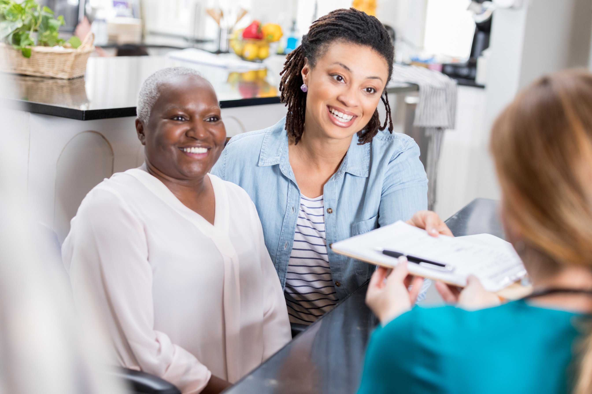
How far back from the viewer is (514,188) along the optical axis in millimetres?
544

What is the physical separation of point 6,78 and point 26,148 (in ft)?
5.11

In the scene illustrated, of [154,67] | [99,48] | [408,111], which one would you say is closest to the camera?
[154,67]

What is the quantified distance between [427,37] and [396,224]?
13.0 feet

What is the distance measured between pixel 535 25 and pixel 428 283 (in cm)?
259

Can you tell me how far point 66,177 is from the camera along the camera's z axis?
1901 millimetres

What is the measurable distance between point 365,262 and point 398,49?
3.37 metres

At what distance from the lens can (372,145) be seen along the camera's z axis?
1.58 metres

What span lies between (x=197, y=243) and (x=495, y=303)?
597 millimetres

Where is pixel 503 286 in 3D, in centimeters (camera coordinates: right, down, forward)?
(32, 14, 90)

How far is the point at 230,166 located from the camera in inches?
62.7

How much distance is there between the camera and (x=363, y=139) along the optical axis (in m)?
1.59

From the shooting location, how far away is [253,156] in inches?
62.1

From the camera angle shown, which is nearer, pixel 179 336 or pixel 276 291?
pixel 179 336

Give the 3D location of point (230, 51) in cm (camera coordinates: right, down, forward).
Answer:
(-56, -126, 504)

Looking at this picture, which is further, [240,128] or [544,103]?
[240,128]

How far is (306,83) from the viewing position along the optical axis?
1.63m

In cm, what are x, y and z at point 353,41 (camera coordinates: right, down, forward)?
(14, -39, 146)

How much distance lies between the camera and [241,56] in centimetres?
404

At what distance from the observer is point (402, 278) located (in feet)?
2.69

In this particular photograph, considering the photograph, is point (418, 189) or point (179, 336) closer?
point (179, 336)

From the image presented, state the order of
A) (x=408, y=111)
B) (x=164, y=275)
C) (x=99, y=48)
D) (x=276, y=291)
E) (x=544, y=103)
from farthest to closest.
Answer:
1. (x=99, y=48)
2. (x=408, y=111)
3. (x=276, y=291)
4. (x=164, y=275)
5. (x=544, y=103)

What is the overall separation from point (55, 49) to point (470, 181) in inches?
108
